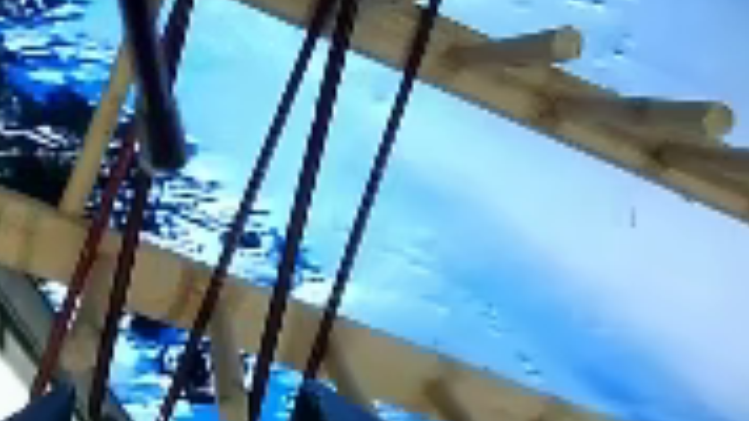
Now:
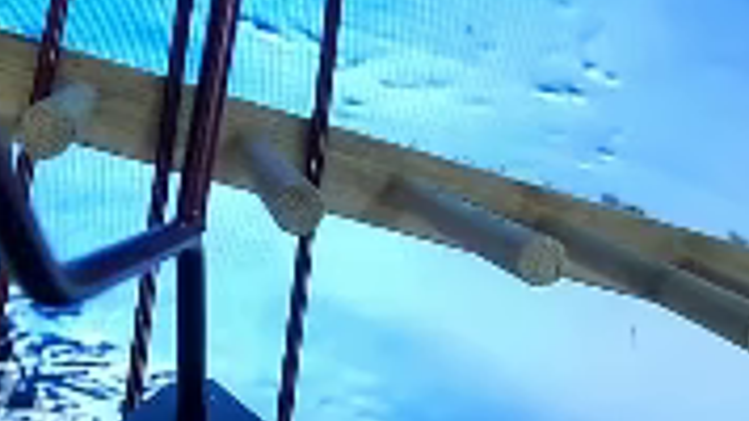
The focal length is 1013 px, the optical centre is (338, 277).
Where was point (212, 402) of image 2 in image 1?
on the gripper
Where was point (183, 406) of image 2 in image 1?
on the gripper
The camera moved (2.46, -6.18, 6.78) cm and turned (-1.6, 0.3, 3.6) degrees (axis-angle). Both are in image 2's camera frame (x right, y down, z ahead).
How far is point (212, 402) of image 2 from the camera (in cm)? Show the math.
Match in image 1: it moves with the camera, so can't triangulate
Depth by eye ≈ 15.1 cm
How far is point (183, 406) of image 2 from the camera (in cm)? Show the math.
Match in image 1: it moves with the camera, so can't triangulate
Depth by eye ≈ 14.9 cm
